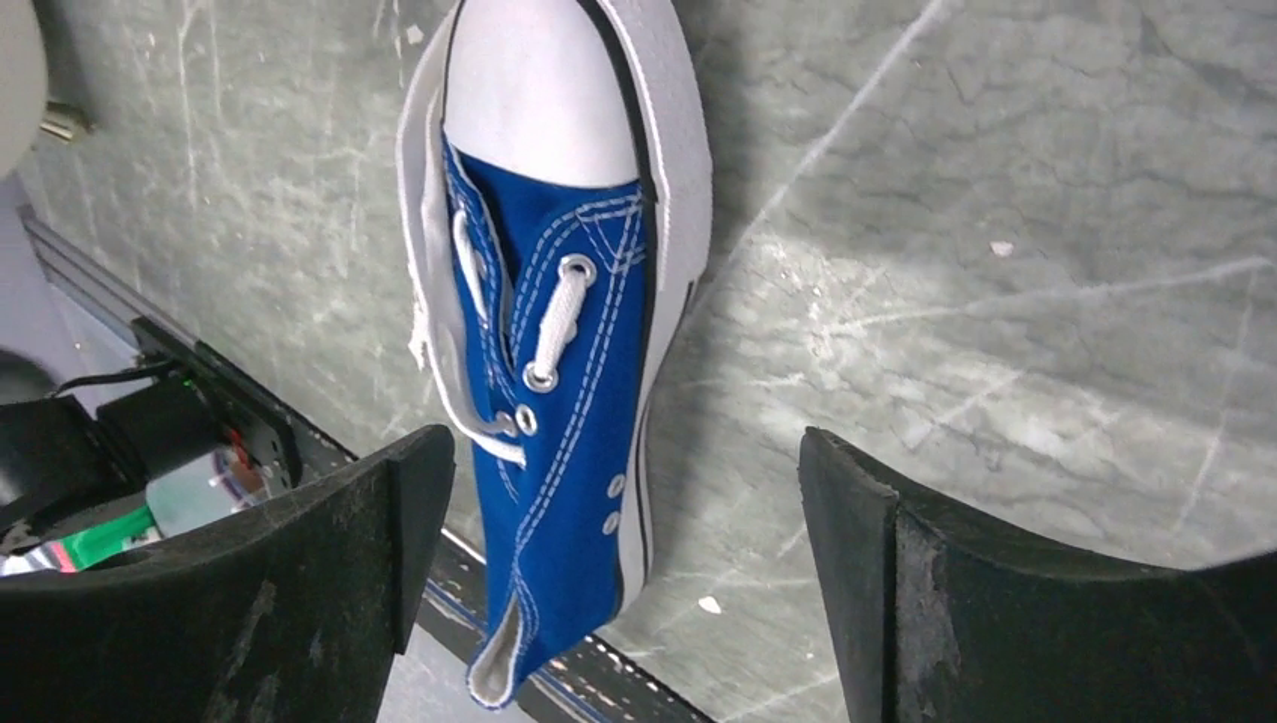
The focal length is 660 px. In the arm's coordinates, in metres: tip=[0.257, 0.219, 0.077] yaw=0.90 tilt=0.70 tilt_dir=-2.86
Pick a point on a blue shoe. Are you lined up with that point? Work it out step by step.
Blue shoe: at (556, 149)
Spot straight below the gripper: (761, 331)
Error right in the picture ≈ -0.038 m
Error up in the picture ≈ 0.057 m
Picture right, in the arm's axes = (cos(yaw), sin(yaw)) = (cos(0.90), sin(0.90)) = (0.622, 0.783)
Picture up, in the arm's axes = (-sin(yaw), cos(yaw)) = (-0.783, 0.622)
Move = error right × picture right + error up × picture up = -0.038 × (0.622, 0.783) + 0.057 × (-0.783, 0.622) = (-0.068, 0.006) m
Target = tip + move = (0.257, 0.219) + (-0.068, 0.006) = (0.189, 0.225) m
Length of the move = √((-0.068)² + 0.006²) = 0.068 m
Lined up (within 0.02 m)? 0.068 ≥ 0.02, so no
